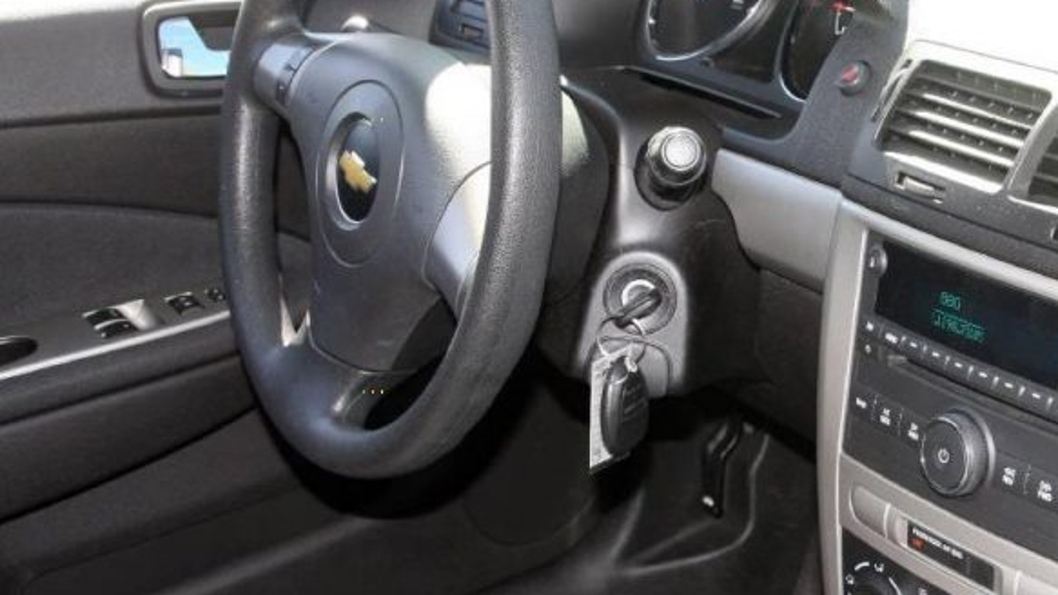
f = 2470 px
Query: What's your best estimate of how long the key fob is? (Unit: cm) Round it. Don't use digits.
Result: six centimetres
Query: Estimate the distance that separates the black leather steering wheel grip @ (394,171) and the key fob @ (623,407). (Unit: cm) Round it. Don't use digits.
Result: twenty centimetres
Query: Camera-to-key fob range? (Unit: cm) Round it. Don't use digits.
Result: one hundred forty-five centimetres
